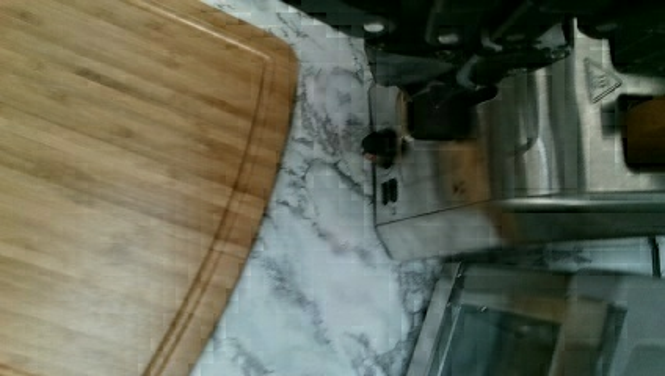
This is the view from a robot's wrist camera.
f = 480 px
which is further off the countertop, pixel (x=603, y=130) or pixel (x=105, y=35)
pixel (x=603, y=130)
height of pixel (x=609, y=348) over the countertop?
~22.2 cm
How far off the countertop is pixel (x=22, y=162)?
~1.7 cm
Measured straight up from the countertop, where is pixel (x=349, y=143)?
~0.0 cm
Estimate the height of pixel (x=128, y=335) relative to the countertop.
~1.9 cm
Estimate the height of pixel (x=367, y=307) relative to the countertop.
~0.0 cm
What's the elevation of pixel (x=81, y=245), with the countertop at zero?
~1.8 cm
